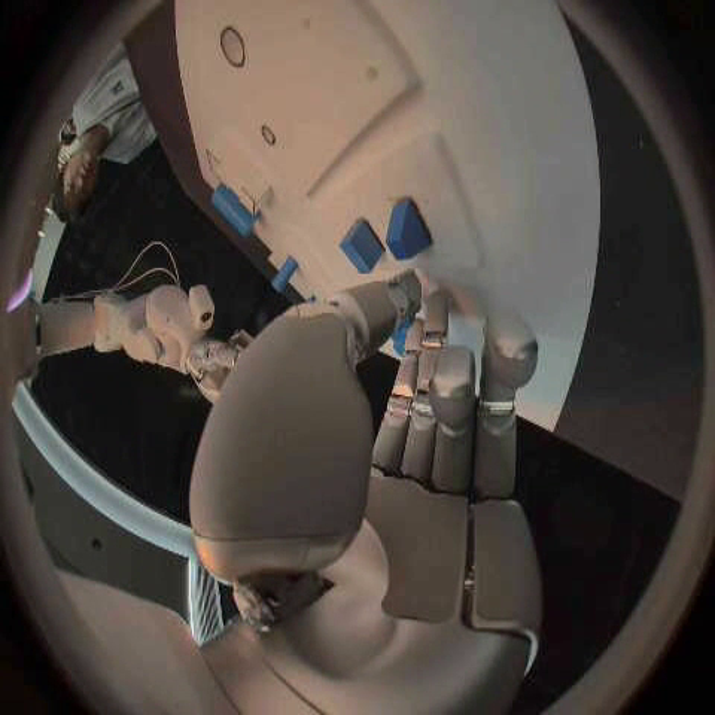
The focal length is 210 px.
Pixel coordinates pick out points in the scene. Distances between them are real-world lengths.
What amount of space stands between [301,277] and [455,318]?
0.757 ft

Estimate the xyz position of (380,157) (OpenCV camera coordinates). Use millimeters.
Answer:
(9, -68, 69)

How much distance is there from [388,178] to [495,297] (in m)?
0.070

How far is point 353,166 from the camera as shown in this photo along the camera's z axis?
81 millimetres

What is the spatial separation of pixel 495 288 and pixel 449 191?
0.046m

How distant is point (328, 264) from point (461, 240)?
0.467ft

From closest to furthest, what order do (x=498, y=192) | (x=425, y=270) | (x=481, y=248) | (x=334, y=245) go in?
(x=498, y=192) < (x=481, y=248) < (x=425, y=270) < (x=334, y=245)

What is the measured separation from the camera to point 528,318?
0.259ft

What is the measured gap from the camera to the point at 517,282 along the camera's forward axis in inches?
2.81

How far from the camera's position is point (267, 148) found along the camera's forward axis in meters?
0.098

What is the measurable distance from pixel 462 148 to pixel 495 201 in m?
0.020

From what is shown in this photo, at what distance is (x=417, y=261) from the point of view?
0.104m

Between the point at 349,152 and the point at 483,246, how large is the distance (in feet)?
0.232

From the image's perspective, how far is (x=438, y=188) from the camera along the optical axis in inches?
2.54

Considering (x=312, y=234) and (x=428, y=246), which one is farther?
(x=312, y=234)

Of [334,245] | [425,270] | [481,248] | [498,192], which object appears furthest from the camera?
[334,245]

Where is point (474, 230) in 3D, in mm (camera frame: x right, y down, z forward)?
(49, -43, 70)

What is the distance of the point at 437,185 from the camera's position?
6.4cm

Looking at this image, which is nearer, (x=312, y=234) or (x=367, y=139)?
(x=367, y=139)

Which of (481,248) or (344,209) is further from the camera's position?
(344,209)

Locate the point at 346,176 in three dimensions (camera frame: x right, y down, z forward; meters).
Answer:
(-0.006, -0.075, 0.089)

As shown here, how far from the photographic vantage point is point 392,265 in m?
0.122

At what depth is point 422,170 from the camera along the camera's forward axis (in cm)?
6.3
